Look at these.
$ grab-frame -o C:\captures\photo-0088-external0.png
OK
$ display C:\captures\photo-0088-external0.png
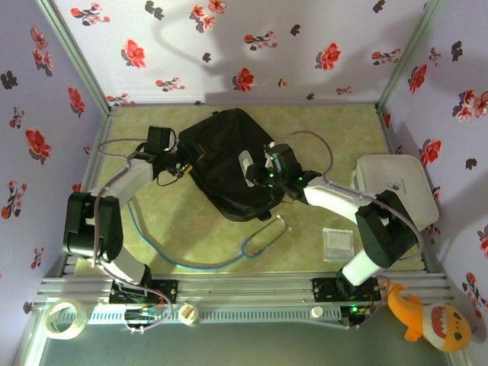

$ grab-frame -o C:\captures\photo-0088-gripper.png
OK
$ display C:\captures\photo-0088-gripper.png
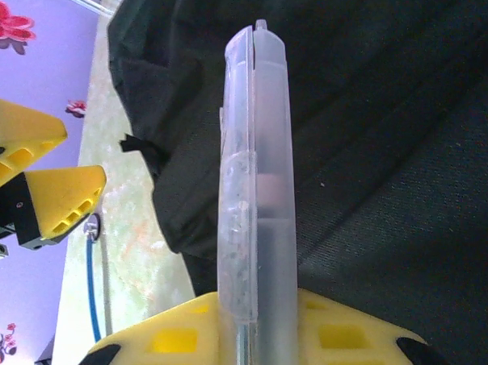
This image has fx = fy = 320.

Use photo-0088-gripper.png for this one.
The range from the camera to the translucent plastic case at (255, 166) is 0.07m.
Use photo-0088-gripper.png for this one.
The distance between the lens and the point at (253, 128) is 0.08m.
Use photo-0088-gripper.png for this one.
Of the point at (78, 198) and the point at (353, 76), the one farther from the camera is the point at (78, 198).
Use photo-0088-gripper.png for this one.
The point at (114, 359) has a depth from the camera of 0.06m.
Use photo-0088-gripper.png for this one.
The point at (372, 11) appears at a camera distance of 0.14m.
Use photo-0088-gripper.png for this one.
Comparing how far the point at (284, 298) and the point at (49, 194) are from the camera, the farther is the point at (49, 194).
